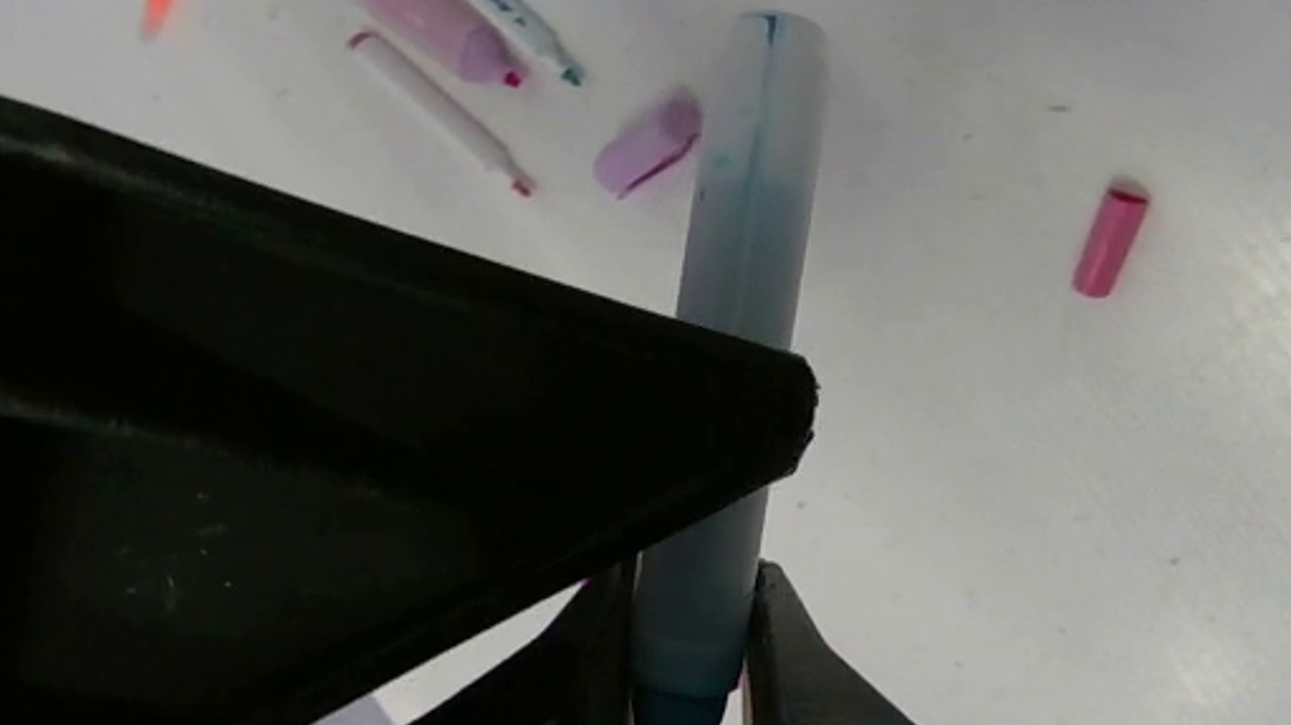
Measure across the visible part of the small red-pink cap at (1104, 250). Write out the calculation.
True span ≈ 3.4 cm
Edge pixels: (1087, 293), (1133, 184)
Span in pixels = √((1133 − 1087)² + (293 − 184)²) = 118 px
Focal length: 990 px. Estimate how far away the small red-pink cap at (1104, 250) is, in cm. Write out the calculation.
Distance from the camera = focal length × true span ÷ span in pixels = 990 × 3.4 ÷ 118 = 28.5 cm
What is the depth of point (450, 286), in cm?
9.7
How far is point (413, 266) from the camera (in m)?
0.096
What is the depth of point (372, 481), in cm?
9.9
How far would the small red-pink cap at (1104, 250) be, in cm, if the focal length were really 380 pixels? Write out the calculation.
Distance from the camera = focal length × true span ÷ span in pixels = 380 × 3.4 ÷ 118 = 10.9 cm
